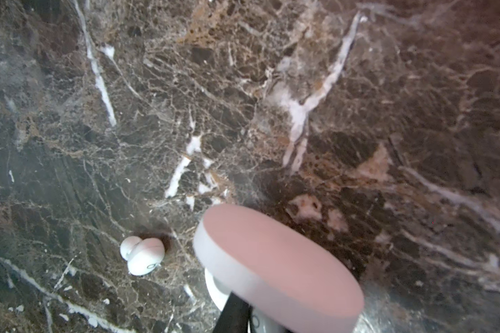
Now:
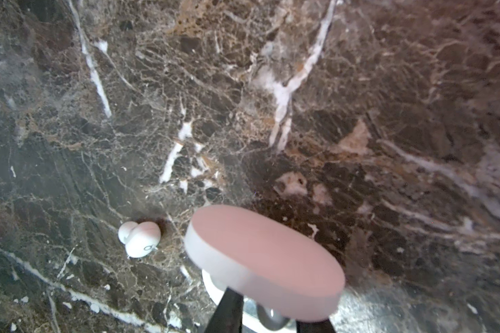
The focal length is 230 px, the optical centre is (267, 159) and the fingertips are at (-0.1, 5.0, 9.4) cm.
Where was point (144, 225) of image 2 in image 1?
[148, 242]
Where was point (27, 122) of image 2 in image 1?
[28, 126]
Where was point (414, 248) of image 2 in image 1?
[435, 283]
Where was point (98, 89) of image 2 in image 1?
[103, 96]
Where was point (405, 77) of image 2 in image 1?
[431, 102]
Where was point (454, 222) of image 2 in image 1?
[479, 258]
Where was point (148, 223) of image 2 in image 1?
[152, 239]
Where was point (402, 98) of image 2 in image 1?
[427, 124]
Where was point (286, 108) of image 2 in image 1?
[302, 128]
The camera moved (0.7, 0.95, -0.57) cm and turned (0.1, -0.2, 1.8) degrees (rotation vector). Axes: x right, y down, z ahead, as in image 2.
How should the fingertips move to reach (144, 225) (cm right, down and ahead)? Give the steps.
In image 1: (148, 242)
Lens distortion: small
Without the rotation = (148, 242) rotated by (-0.1, 0.2, -1.8) degrees = (152, 246)
Disparity in y = 246 - 225 = 21 px
Pixels from centre = 246 - 159 = 87 px
Depth = (focal length * move down - pixels from centre * move ahead) / disparity = (230 * 0.95 - 87 * (-0.57)) / 21 = (218.5 - (-49.59)) / 21 = 268.09 / 21 = 12.8 cm
Right of the camera ~ -6.8 cm
Down from the camera ~ 3.4 cm
Offset = (right, down, depth) - fingertips = (-6.8, 3.4, 12.8) - (-0.1, 5.0, 9.4) = (-6.7, -1.6, 3.4) cm
Between the fingers? no
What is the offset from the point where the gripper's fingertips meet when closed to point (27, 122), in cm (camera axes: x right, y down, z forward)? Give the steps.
In image 1: (28, 126)
Lens distortion: small
Without the rotation = (28, 126) rotated by (-0.1, 0.2, -1.8) degrees = (29, 134)
Disparity in y = 134 - 122 = 12 px
Pixels from centre = 134 - 159 = -25 px
Depth = (focal length * move down - pixels from centre * move ahead) / disparity = (230 * 0.95 - (-25) * (-0.57)) / 12 = (218.5 - 14.25) / 12 = 204.25 / 12 = 17.0 cm
Right of the camera = (x - centre x) * depth / focal length = (27 - 267) * 17.0 / 230 = -17.7 cm
Down from the camera = (y - centre y) * depth / focal length = (122 - 159) * 17.0 / 230 = -2.7 cm
Offset = (right, down, depth) - fingertips = (-17.7, -2.7, 17.0) - (-0.1, 5.0, 9.4) = (-17.6, -7.7, 7.6) cm
Between the fingers? no
